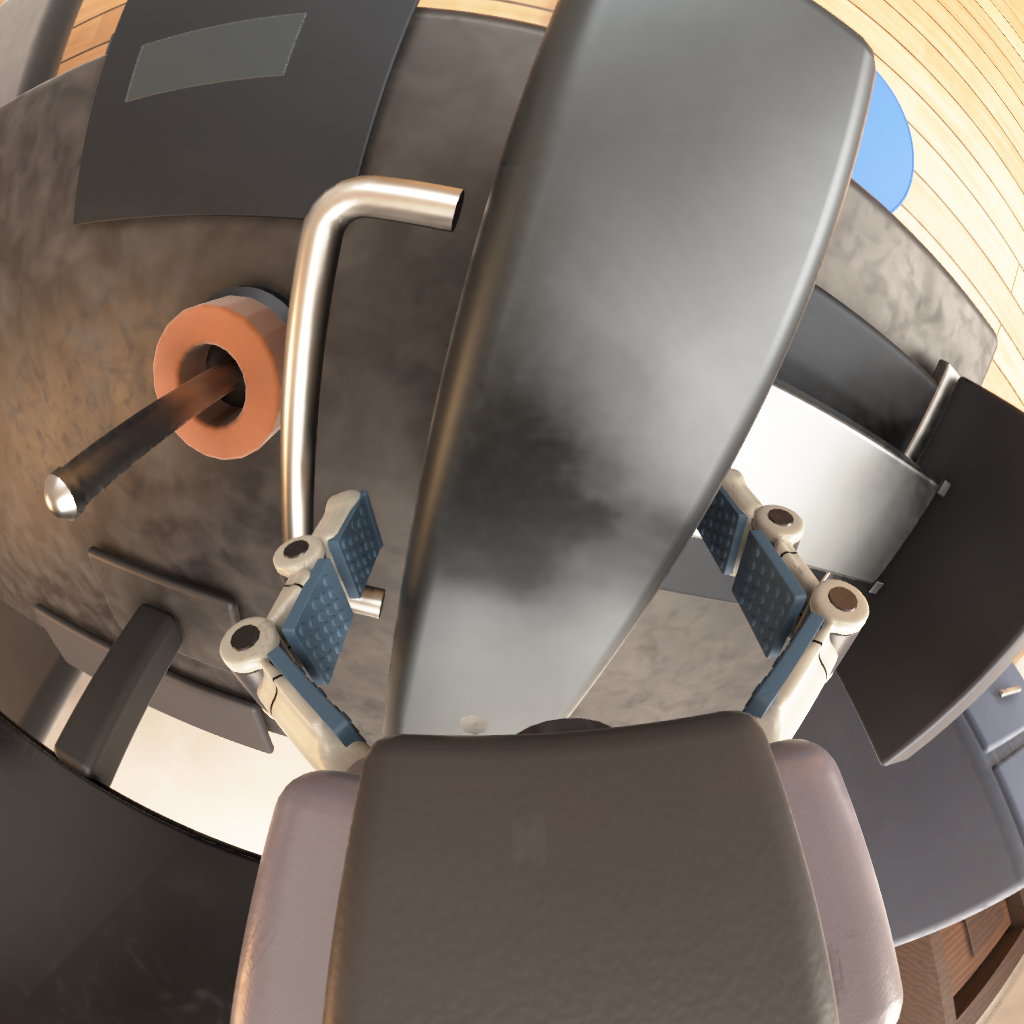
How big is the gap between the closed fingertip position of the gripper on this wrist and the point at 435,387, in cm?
16.2

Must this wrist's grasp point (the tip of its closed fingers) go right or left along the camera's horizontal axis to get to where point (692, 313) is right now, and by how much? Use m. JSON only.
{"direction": "right", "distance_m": 0.021}

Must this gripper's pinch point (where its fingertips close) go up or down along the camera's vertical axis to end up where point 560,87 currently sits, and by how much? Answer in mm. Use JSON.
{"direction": "up", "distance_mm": 59}

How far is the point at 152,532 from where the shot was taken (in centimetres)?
33.7

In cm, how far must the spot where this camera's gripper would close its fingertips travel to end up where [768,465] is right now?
15.1

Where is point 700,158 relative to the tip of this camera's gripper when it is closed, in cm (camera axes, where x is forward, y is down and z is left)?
(-9.3, -5.1, -2.0)

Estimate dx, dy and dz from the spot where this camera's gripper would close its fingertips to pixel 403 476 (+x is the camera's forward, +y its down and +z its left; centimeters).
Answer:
(16.6, -2.3, 8.5)

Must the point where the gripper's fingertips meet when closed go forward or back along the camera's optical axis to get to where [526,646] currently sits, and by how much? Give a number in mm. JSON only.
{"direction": "back", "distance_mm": 35}

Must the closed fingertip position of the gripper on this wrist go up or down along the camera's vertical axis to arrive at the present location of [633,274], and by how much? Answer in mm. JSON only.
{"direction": "up", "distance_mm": 34}

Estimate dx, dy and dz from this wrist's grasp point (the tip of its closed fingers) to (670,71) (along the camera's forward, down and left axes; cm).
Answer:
(-10.1, -6.3, -1.6)

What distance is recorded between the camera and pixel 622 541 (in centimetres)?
8.6

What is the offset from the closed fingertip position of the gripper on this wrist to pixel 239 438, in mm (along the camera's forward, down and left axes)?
(91, -43, 174)

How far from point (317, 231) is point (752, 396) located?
0.107 m

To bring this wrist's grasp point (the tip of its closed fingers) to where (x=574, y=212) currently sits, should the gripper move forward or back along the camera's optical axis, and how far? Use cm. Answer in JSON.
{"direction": "back", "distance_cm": 8.7}

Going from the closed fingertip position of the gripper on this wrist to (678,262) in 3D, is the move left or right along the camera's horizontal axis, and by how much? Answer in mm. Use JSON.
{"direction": "right", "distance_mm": 18}

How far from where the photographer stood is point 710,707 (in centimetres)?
49.3

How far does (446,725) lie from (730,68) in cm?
17.3

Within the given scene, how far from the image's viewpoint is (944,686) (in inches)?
7.53

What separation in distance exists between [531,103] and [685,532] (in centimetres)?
8.3

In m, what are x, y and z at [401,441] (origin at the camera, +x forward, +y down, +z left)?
(0.291, -0.048, 0.075)
